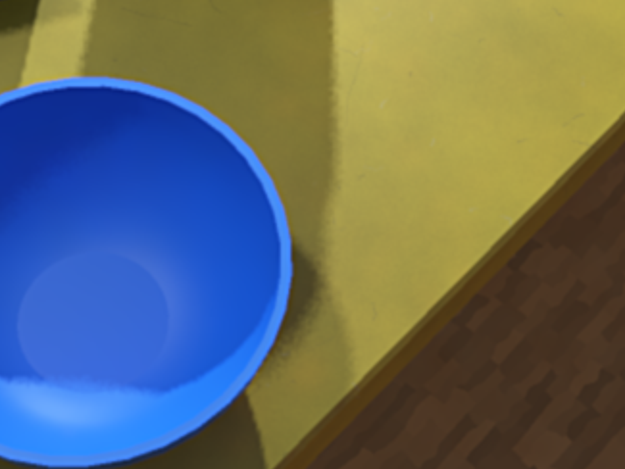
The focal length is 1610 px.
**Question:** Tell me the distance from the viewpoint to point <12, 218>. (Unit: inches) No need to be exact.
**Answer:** 21 in.

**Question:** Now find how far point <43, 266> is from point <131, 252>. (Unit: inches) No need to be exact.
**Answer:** 1 in.

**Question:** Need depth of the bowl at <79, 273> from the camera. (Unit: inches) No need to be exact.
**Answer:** 21 in.

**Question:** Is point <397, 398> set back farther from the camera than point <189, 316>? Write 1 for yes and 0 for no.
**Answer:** 1

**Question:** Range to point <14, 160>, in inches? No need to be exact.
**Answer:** 21 in.

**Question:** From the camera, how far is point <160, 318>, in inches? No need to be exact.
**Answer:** 21 in.

